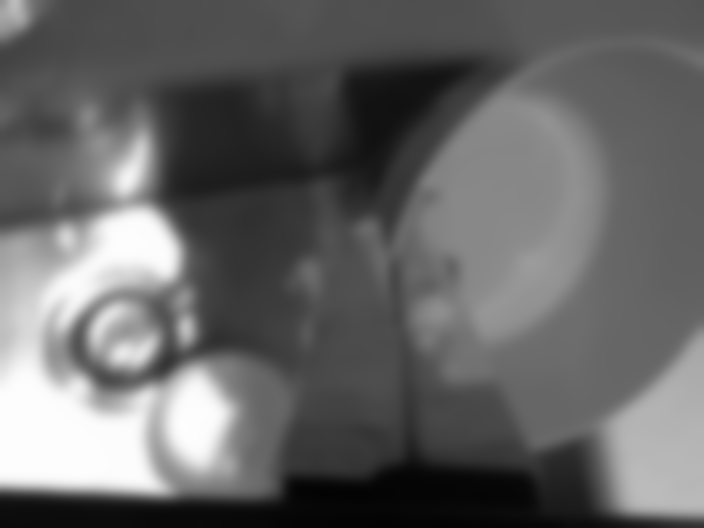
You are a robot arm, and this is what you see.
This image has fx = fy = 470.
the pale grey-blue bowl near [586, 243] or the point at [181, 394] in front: the pale grey-blue bowl near [586, 243]
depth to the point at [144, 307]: 380 mm
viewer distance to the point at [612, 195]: 188 mm
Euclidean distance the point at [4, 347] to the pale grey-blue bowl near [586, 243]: 398 mm
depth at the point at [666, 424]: 268 mm
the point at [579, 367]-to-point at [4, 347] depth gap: 164 mm
